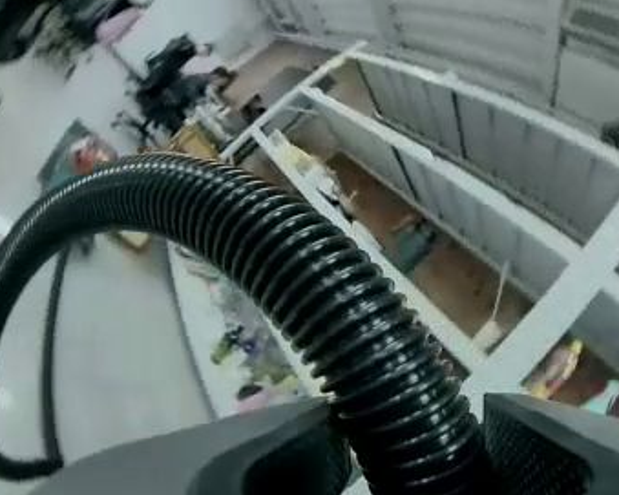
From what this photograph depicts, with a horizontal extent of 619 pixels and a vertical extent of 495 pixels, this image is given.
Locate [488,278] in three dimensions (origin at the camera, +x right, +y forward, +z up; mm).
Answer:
(912, 1224, -161)

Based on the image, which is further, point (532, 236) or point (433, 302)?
point (433, 302)

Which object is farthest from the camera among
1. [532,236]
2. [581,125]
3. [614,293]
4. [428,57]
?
[428,57]

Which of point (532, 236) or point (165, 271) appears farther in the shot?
point (165, 271)

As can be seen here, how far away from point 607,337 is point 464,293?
73.3 cm

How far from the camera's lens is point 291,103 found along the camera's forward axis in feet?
6.476

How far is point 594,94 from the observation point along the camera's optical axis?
899mm

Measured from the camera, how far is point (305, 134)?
278.2 cm

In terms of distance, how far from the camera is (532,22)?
1.173 meters

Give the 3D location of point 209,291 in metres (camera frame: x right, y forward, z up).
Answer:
(-0.586, 1.672, -0.244)

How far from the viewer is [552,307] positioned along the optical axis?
0.520m

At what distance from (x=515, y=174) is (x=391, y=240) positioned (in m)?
0.854

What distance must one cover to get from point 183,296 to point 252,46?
5.839m

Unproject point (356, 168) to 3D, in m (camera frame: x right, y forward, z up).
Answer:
(0.348, 2.145, 0.620)

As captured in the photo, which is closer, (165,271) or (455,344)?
(455,344)

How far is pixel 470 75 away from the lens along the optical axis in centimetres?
192.8

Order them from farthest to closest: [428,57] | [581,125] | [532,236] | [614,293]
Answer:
[428,57] → [581,125] → [532,236] → [614,293]

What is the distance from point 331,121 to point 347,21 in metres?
2.800

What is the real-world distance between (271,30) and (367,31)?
3118 mm

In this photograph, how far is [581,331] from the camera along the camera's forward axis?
80.3 cm

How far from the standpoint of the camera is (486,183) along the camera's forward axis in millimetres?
1416

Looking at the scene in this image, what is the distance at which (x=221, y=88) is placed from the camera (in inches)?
158.56

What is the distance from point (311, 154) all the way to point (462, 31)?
1751mm
